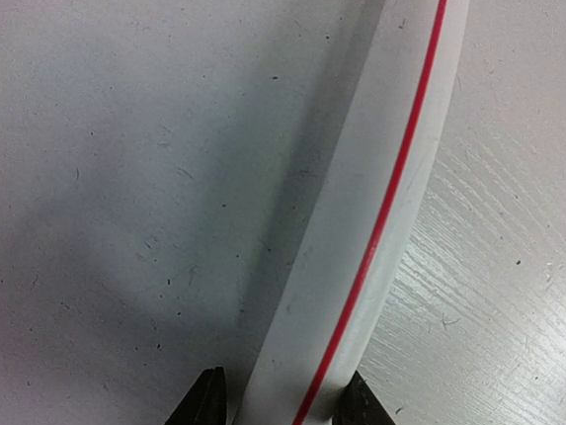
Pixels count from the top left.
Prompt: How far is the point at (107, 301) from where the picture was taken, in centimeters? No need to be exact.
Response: 9

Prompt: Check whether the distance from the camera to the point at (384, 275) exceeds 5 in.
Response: No.

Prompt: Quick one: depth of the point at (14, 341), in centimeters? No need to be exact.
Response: 9

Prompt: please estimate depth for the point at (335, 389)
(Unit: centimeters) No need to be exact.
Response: 8

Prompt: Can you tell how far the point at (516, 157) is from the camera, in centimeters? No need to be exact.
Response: 9

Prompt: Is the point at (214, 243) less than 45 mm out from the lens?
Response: No.

